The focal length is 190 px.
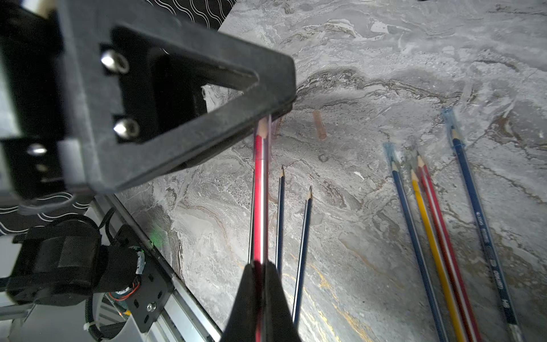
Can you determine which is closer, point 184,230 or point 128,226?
point 184,230

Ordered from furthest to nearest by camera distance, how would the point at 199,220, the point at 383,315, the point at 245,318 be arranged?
the point at 199,220 > the point at 383,315 > the point at 245,318

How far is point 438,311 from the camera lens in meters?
0.165

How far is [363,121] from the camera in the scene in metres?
0.266

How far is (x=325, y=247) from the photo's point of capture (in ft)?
0.739

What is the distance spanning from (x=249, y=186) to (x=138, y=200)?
28.8 cm

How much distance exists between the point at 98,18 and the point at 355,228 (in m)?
0.249

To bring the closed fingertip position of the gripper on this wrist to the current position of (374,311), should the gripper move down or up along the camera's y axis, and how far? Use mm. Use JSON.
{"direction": "down", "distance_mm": 80}

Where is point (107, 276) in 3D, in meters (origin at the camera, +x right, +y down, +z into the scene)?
(-0.235, 0.152, 0.285)

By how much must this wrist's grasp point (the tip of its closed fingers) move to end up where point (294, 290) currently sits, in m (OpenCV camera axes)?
(0.033, 0.083, 0.127)

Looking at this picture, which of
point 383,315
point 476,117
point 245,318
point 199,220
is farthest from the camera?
point 199,220

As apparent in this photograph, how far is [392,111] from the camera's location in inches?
9.98

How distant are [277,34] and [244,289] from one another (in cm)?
50.0

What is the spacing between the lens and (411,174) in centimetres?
21.2

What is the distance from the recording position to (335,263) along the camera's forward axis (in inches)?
8.44

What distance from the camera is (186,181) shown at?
382mm

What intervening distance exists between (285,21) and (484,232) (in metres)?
0.492

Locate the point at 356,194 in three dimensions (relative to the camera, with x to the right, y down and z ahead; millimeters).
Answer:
(112, 31, 234)

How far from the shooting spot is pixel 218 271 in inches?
10.85

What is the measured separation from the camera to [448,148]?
8.28 inches

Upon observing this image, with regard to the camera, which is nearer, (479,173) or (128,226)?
(479,173)

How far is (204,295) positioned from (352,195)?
24.0 cm

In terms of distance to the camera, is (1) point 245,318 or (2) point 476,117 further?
(2) point 476,117

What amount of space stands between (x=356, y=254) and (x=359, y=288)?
0.031m

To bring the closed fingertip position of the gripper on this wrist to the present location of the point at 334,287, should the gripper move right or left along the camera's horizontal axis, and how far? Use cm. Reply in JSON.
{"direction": "right", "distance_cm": 7.5}

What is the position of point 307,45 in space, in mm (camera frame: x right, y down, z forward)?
(85, -227, 382)

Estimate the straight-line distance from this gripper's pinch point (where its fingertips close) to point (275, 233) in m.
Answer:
0.168
